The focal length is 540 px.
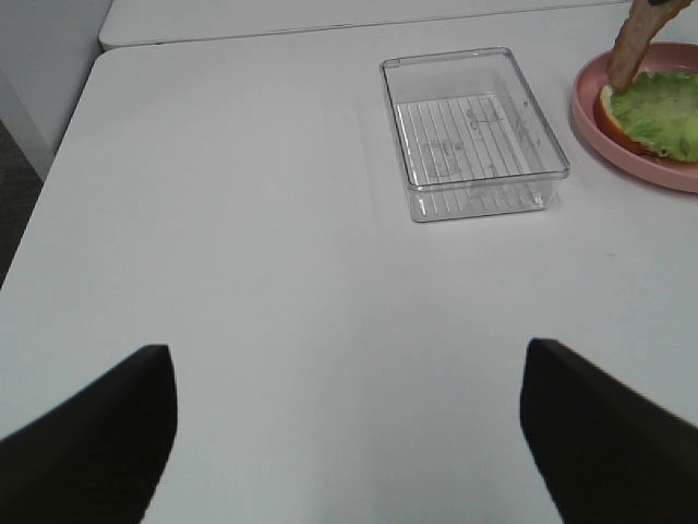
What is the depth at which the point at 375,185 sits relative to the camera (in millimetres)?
508

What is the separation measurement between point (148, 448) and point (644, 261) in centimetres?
43.1

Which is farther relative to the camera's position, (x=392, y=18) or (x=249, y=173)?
(x=392, y=18)

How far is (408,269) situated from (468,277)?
0.159 ft

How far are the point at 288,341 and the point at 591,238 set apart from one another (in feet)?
0.87

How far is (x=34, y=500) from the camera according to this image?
68 millimetres

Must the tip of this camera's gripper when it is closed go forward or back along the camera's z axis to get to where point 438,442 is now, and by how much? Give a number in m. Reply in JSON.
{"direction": "forward", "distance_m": 0.228}

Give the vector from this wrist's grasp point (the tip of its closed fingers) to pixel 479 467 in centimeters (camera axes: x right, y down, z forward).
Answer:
(8.2, 11.1, 21.7)

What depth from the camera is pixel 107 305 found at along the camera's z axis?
43.4 cm

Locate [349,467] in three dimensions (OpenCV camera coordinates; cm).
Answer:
(0.2, 14.5, 34.2)

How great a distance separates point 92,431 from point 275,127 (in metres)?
0.51

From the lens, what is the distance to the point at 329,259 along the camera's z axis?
45.3 centimetres

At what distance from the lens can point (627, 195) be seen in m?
0.48

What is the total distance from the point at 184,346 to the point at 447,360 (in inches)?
7.67

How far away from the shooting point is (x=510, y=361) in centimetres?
38.3

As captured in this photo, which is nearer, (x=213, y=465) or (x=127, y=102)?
(x=213, y=465)

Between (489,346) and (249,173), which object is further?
(249,173)

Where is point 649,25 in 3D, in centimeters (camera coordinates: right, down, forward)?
(26.3, -18.5, 47.2)

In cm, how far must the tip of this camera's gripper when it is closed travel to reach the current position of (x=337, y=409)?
26.0

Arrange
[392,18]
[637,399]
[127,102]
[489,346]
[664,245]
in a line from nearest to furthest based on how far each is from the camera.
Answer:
[637,399]
[489,346]
[664,245]
[127,102]
[392,18]

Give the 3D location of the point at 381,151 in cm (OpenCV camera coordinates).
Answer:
(3.4, -8.7, 54.0)

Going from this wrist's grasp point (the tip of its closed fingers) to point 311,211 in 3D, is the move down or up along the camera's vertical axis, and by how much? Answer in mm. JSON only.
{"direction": "up", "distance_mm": 56}

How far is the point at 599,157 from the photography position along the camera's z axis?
0.52 meters

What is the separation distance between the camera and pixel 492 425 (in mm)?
355

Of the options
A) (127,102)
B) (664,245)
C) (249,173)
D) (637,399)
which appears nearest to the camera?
(637,399)

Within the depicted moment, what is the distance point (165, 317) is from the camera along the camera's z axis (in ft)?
1.39

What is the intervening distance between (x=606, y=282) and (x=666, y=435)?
1.240ft
